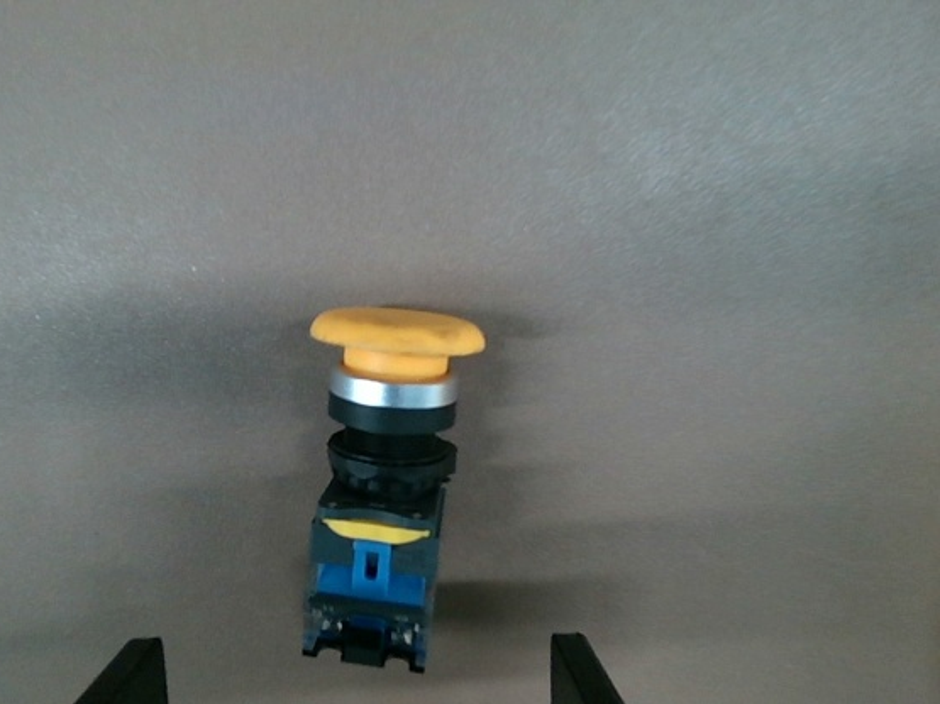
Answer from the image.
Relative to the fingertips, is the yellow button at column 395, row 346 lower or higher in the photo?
The yellow button at column 395, row 346 is higher in the photo.

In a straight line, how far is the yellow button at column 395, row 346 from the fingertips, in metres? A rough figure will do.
Estimated at 0.08 metres.

